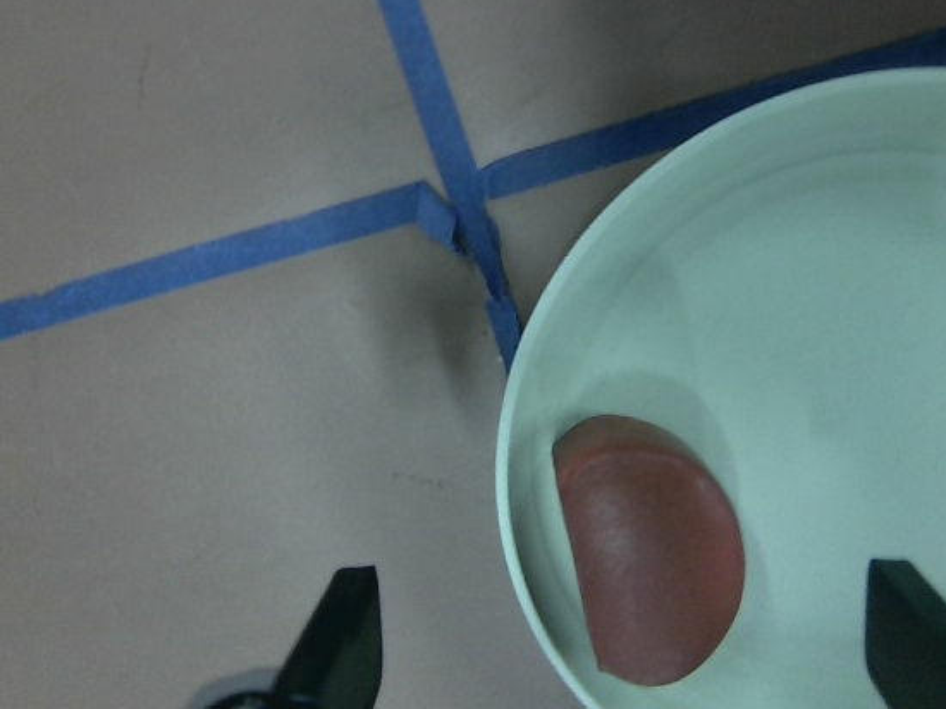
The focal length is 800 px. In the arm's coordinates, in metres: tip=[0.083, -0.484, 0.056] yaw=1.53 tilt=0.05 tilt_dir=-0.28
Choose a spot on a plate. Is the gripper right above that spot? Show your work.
Plate: pixel (895, 277)
Spot straight below the gripper: (611, 539)
Gap right in the image ≈ 0.076 m
Gap up in the image ≈ 0.053 m
Image right, in the arm's axes = (cos(yaw), sin(yaw)) = (cos(1.53), sin(1.53)) = (0.041, 0.999)
Image up, in the arm's axes = (-sin(yaw), cos(yaw)) = (-0.999, 0.041)
Move = gap right × image right + gap up × image up = 0.076 × (0.041, 0.999) + 0.053 × (-0.999, 0.041) = (-0.050, 0.078) m
New position = tip + move = (0.083, -0.484) + (-0.050, 0.078) = (0.033, -0.406) m
Length of the move = √((-0.050)² + 0.078²) = 0.093 m
Lined up (within 0.02 m)? 0.093 ≥ 0.02, so no
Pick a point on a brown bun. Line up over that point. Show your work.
Brown bun: pixel (652, 546)
Spot straight below the gripper: (611, 539)
Gap right in the image ≈ 0.009 m
Gap up in the image ≈ -0.002 m
Image right, in the arm's axes = (cos(yaw), sin(yaw)) = (cos(1.53), sin(1.53)) = (0.041, 0.999)
Image up, in the arm's axes = (-sin(yaw), cos(yaw)) = (-0.999, 0.041)
Move = gap right × image right + gap up × image up = 0.009 × (0.041, 0.999) + (-0.002) × (-0.999, 0.041) = (0.002, 0.009) m
New position = tip + move = (0.083, -0.484) + (0.002, 0.009) = (0.085, -0.475) m
Length of the move = √(0.002² + 0.009²) = 0.009 m
Lined up before the move (within 0.02 m)? 0.009 < 0.02, so yes
